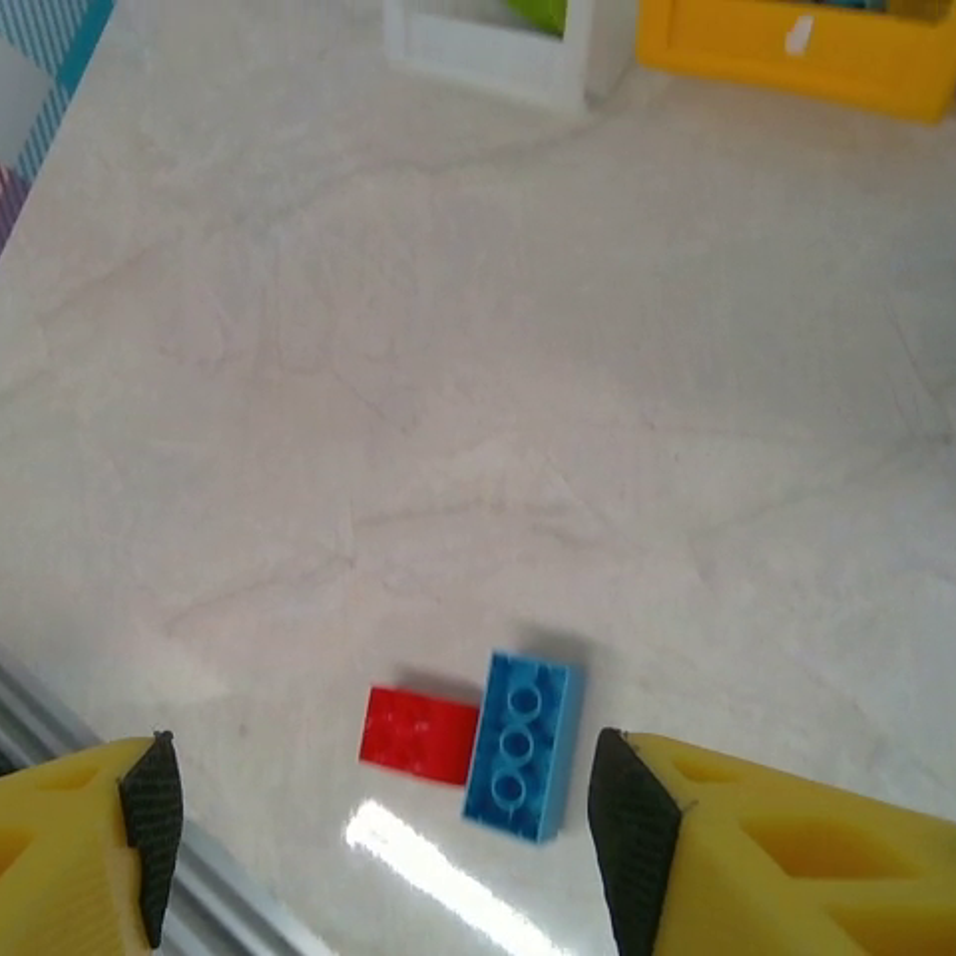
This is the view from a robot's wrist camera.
is the blue brick at x=528, y=727 too wide for a gripper opening of 2.3 inches?
A. No
B. Yes
A
Fingers open to 2 inches. Is the red lego at x=417, y=735 narrow enough for them?
A. No
B. Yes
B
In the camera's frame, what displacement brings the red lego at x=417, y=735 to where the blue brick at x=528, y=727 is? Give left/right, up/down and forward/back.
A. right: 1.6 inches, up: 0.4 inches and back: 0.9 inches
B. left: 1.6 inches, up: 0.4 inches and back: 0.9 inches
A
